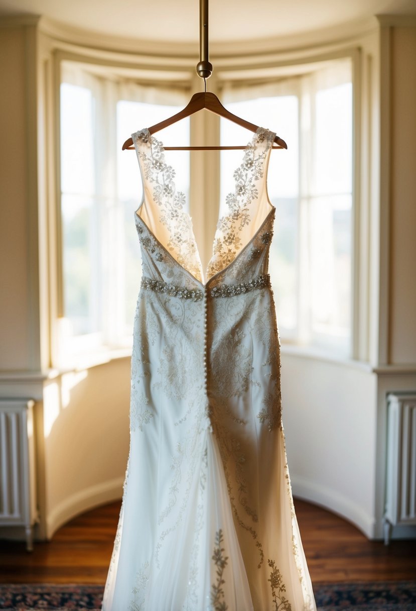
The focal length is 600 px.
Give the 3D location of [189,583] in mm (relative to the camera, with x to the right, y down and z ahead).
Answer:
(-56, 832, 1811)

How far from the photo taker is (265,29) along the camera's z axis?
3115 mm

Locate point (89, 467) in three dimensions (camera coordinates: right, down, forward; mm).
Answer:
(-681, 927, 3461)

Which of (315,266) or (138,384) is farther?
(315,266)

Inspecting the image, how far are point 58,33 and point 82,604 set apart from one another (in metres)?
2.67

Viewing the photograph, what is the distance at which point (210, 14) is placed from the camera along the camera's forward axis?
289 cm

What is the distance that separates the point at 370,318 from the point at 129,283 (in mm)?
1427

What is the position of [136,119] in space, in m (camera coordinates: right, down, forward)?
(-0.42, -1.09, 3.56)

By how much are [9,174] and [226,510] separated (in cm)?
200

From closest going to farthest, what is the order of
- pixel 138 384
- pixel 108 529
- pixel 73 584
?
pixel 138 384 < pixel 73 584 < pixel 108 529

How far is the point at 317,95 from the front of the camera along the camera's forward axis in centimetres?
342

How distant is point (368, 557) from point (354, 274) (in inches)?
55.7

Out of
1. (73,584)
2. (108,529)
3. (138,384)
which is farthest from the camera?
(108,529)

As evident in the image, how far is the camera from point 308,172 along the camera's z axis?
350 cm

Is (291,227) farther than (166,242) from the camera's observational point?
Yes

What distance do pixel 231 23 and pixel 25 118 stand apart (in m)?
1.13

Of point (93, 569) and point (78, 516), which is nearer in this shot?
point (93, 569)

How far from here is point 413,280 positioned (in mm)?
3051

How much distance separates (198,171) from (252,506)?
7.32 feet

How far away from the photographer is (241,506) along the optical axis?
1.93m

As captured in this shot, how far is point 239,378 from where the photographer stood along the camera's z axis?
1.97 m

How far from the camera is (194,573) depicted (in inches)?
70.7

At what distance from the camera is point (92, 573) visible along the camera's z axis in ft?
9.02
